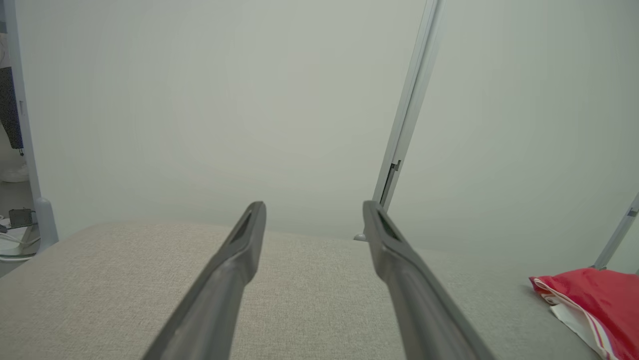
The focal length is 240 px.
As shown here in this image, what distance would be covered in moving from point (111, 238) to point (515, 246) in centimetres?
119.9

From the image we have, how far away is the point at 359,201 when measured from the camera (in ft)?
2.511

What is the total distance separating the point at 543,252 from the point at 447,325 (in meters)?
1.239

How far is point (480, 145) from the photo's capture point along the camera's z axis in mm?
759

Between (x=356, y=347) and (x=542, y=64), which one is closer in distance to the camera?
(x=356, y=347)

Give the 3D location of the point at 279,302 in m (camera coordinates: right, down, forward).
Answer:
(-0.050, 0.138, 0.300)

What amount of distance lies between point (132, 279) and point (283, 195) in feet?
1.500

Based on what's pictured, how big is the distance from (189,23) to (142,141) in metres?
0.314

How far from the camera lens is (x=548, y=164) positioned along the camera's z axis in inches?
31.69

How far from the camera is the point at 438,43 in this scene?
25.55 inches

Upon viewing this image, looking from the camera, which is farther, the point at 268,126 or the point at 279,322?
the point at 268,126

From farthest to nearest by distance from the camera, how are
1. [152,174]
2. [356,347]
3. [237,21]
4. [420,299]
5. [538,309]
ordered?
[152,174] → [237,21] → [538,309] → [356,347] → [420,299]

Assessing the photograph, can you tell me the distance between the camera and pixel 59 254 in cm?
32.4

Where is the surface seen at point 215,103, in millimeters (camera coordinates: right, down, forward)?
(-266, -221, 621)

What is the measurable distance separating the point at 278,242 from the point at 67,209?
0.672 m

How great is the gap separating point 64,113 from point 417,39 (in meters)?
0.918

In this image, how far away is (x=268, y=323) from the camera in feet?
0.877

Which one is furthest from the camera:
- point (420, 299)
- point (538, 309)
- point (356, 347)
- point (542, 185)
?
point (542, 185)

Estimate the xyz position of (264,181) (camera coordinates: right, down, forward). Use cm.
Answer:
(-15.9, -2.6, 70.4)

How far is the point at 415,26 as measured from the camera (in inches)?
24.59

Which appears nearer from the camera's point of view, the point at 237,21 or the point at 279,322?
the point at 279,322

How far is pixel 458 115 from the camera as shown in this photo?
72.1 centimetres

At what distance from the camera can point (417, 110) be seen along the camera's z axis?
70.1 centimetres
